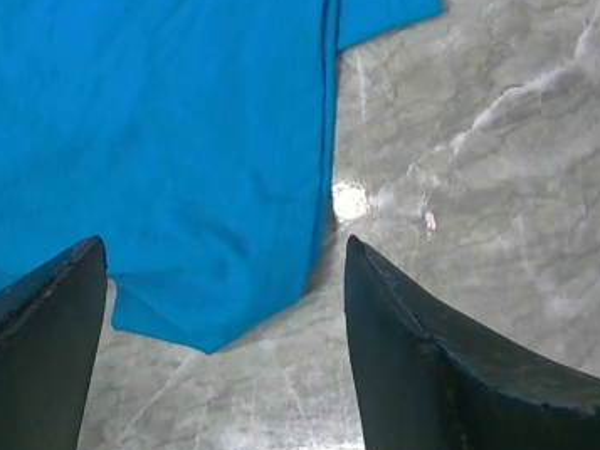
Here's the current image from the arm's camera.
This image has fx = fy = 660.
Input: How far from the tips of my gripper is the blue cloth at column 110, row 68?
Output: 0.179 m
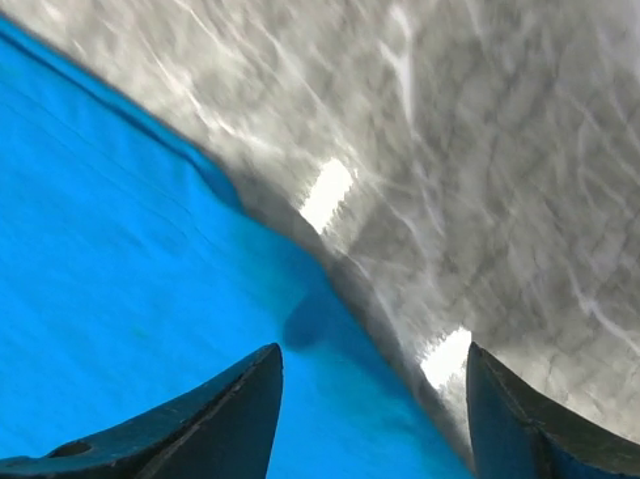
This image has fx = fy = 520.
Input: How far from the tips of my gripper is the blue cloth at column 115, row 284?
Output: 0.094 m
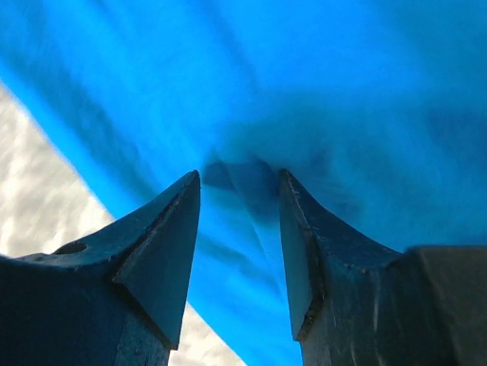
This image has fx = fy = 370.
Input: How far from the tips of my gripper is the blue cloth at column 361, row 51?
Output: 0.067 m
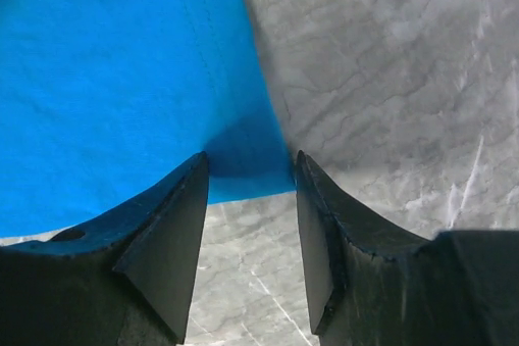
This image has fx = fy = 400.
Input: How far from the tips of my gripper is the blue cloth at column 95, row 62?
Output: 0.066 m
